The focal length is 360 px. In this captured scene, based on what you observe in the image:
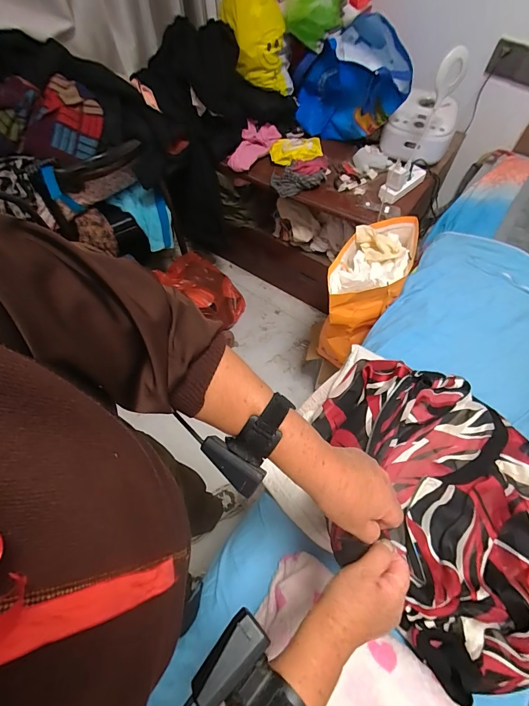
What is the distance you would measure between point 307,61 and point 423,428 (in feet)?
3.585

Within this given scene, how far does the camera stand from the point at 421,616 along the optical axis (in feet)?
1.724

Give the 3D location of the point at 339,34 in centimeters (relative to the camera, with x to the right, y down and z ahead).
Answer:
(21.4, -90.5, 101.4)

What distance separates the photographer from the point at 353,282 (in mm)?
892

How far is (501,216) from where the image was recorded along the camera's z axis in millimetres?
1015

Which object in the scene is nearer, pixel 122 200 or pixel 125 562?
pixel 125 562

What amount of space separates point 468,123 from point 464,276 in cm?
70.3

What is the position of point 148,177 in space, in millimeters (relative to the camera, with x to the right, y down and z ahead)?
(-359, -541, 1102)

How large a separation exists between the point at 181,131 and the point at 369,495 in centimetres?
111.4

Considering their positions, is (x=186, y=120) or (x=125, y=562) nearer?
(x=125, y=562)

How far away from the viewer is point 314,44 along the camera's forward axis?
3.334 ft

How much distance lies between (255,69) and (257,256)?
25.32 inches

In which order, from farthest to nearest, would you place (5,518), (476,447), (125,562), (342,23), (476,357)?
(342,23), (476,357), (476,447), (125,562), (5,518)

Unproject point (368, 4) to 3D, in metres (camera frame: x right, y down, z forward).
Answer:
(0.303, -1.011, 1.036)

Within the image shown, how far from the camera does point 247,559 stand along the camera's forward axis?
63.1 cm

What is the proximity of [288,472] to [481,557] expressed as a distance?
0.476 metres

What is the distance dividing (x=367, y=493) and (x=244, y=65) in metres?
1.178

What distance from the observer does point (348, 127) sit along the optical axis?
1.086 m

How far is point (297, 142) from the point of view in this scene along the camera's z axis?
1117 mm

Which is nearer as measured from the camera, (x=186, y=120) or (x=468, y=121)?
(x=186, y=120)

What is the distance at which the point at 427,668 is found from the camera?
0.520 m

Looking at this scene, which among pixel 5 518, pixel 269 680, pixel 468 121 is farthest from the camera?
pixel 468 121

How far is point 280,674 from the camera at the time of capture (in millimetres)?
291
